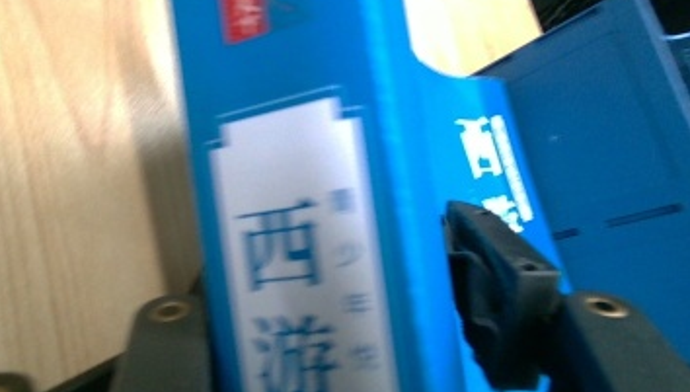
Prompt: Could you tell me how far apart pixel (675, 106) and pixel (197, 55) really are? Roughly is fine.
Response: 17 centimeters

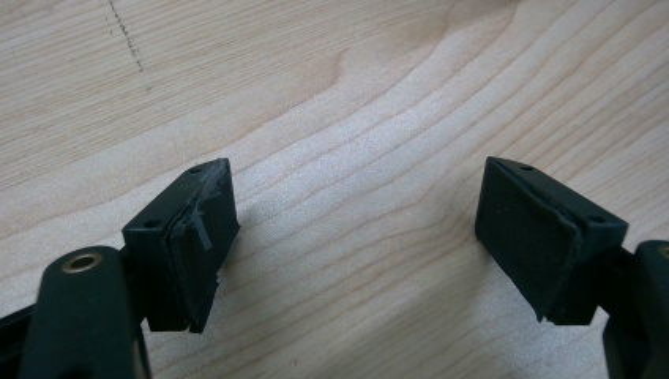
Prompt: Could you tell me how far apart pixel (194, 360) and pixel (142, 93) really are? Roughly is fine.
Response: 10 centimeters

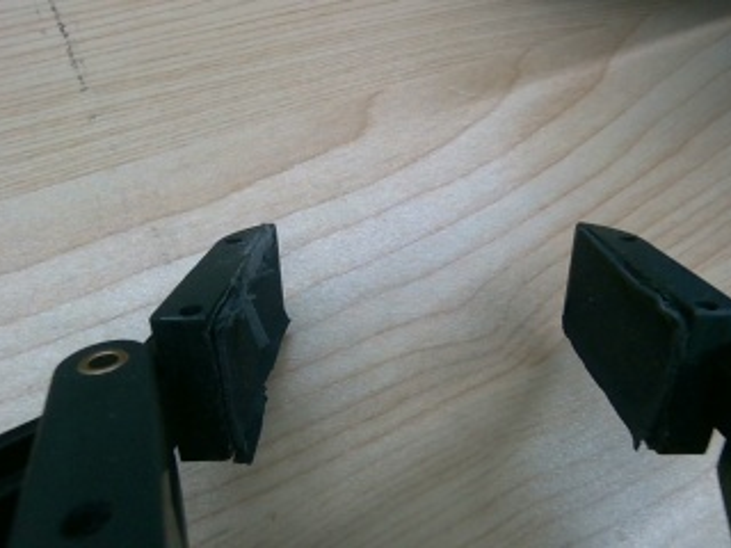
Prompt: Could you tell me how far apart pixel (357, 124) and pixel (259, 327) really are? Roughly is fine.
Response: 8 centimeters

